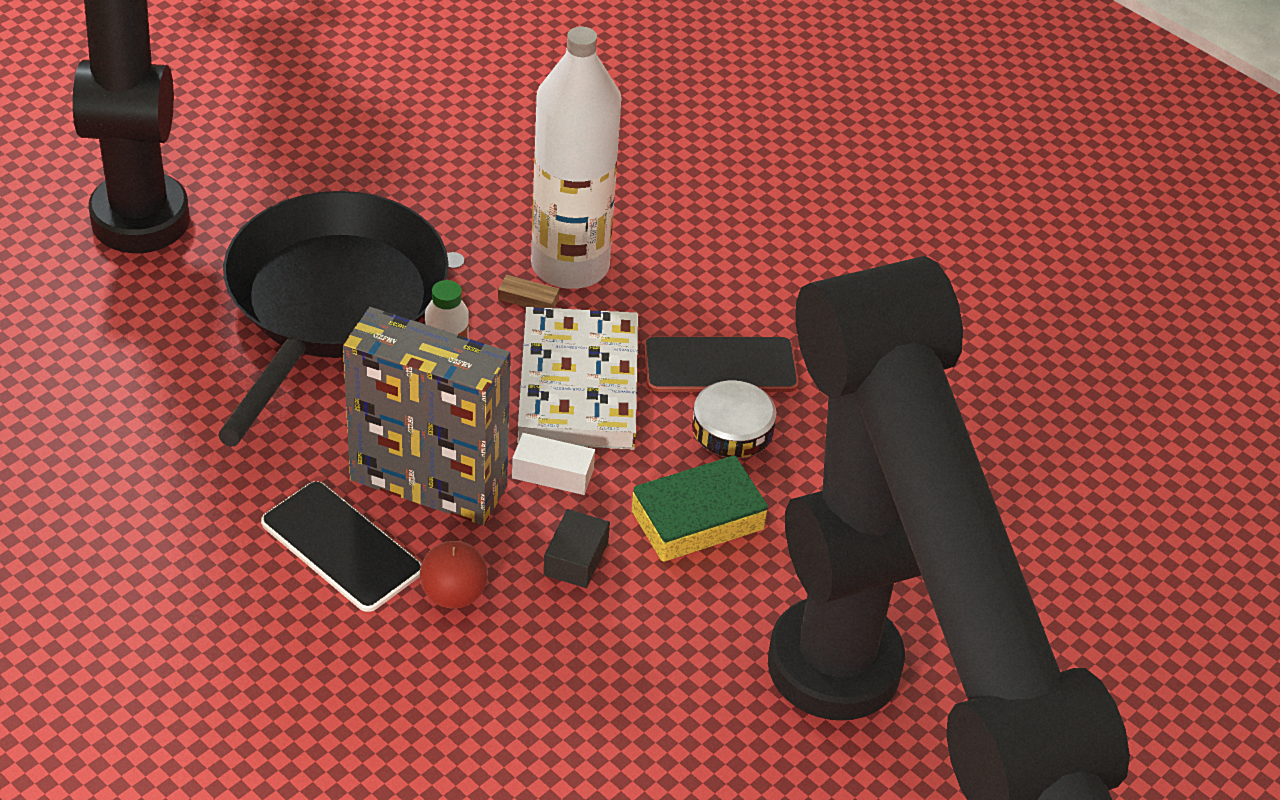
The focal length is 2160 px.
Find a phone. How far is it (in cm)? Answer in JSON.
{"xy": [719, 363], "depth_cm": 230.5}
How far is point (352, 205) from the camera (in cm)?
240.5
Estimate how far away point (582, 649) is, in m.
2.044
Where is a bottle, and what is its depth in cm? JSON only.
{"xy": [575, 167], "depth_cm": 225.6}
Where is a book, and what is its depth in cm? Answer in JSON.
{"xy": [579, 377], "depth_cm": 225.4}
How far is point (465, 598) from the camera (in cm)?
203.7
